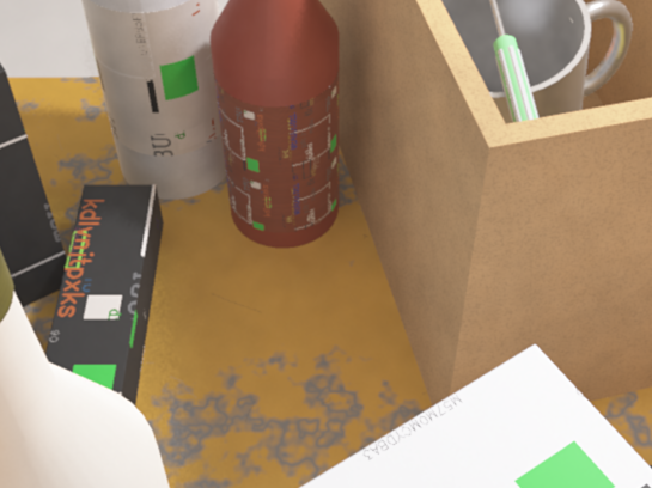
[request] Camera-to-bottle at pixel (278,95) range? Give it in centimeters. Number only.
[reply] 52.4
[request] Determine whether the spot at pixel (303,59) is located at a distance greater than 94 centimeters from the camera. Yes or no?
[reply] No
[request] Is the screwdriver at pixel (510,63) less than 20 centimeters away from where the picture was taken? Yes or no?
[reply] No
